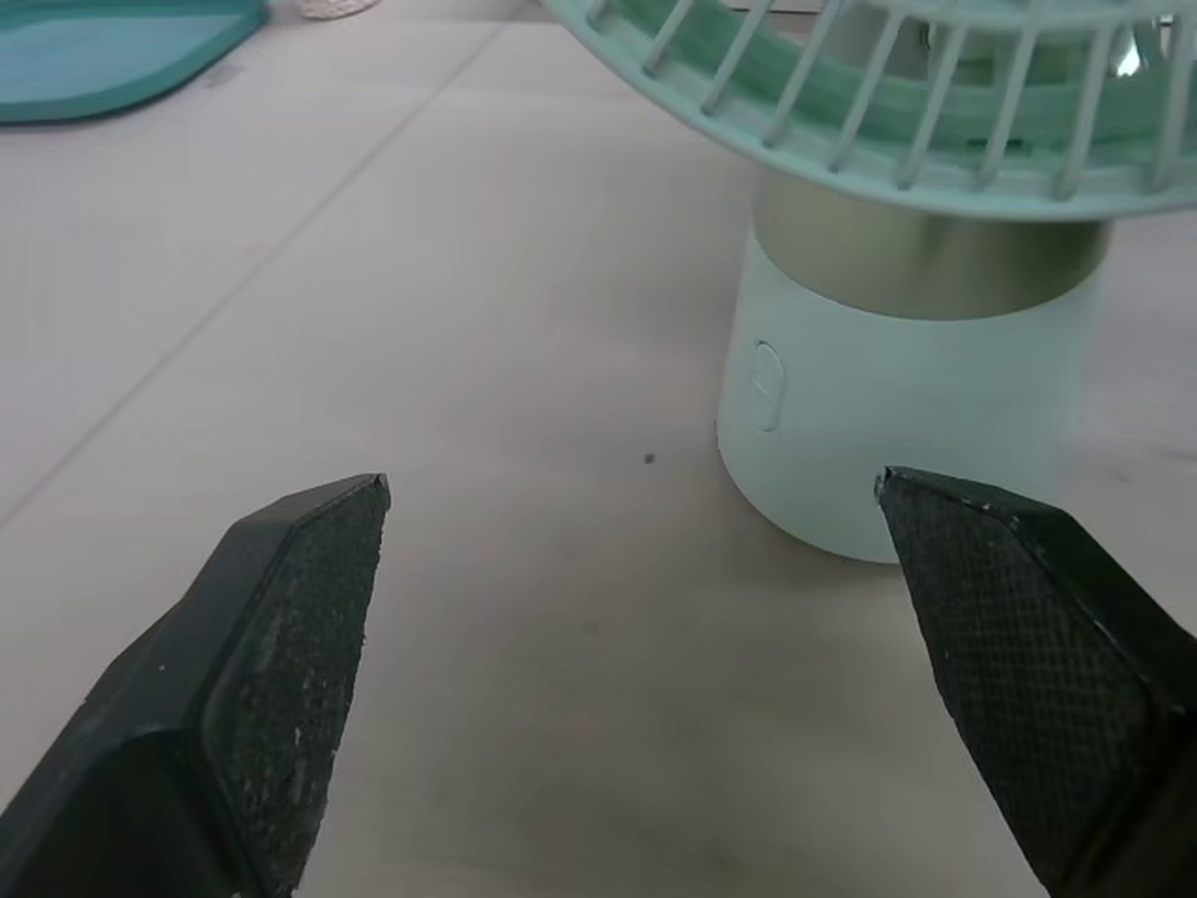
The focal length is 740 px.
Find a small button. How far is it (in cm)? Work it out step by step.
Position in the image: (765, 386)
Endpoints: (766, 343), (766, 431)
Apparent size = 431 - 343 = 88 px
Real size: about 1.8 cm
Depth = focal length * real size / apparent size = 740 * 1.8 / 88 = 15.1 cm
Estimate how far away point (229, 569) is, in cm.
6.7
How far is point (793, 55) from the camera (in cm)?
8.9
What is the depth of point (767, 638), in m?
0.14
